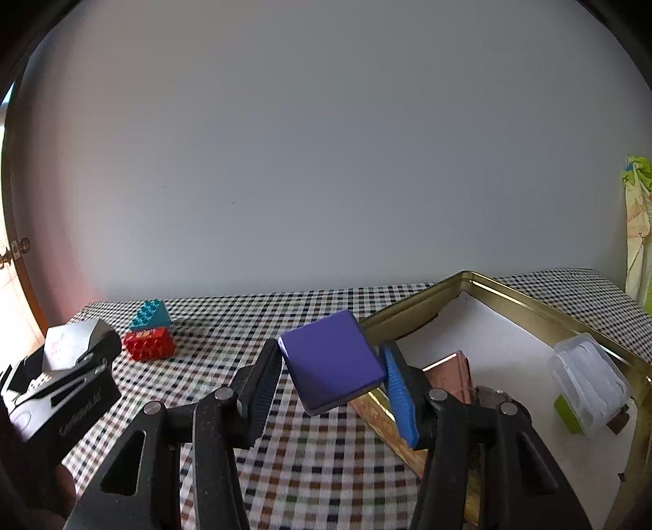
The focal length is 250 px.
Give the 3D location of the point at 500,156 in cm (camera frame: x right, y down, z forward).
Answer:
(26.6, -18.8, 30.3)

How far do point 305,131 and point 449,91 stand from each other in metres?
0.22

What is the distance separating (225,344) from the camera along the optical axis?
276 mm

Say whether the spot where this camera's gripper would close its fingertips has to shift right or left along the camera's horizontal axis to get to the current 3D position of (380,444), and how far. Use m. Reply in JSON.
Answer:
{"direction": "right", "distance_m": 0.036}

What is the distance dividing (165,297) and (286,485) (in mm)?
400

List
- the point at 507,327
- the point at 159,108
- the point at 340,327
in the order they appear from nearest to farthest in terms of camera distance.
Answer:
the point at 340,327 < the point at 507,327 < the point at 159,108

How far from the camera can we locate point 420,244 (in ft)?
1.21

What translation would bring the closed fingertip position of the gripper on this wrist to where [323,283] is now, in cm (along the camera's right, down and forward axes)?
(-1.0, -2.8, 26.1)

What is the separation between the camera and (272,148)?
1.018ft

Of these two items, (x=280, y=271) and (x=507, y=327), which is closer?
(x=507, y=327)

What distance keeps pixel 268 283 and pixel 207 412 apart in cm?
33.1

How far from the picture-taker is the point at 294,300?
1.207 feet

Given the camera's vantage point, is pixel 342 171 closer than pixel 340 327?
No

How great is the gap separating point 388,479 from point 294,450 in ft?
0.23

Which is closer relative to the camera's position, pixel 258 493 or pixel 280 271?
pixel 258 493

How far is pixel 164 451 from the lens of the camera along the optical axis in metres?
0.05

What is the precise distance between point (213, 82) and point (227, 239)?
24.5cm

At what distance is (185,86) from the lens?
0.26 metres

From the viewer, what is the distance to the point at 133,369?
0.23 metres

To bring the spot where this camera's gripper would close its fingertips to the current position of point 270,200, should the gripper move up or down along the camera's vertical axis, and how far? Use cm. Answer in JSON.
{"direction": "up", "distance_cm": 14.4}

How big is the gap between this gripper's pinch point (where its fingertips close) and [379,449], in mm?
97

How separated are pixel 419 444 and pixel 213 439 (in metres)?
0.06

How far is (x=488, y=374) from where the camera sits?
18.6 centimetres

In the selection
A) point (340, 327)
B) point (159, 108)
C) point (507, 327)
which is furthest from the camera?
point (159, 108)

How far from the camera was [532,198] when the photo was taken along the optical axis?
32.7 centimetres

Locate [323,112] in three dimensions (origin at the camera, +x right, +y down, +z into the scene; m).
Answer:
(-0.008, -0.218, 0.290)

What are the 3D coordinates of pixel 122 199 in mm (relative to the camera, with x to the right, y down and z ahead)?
(-362, -137, 327)
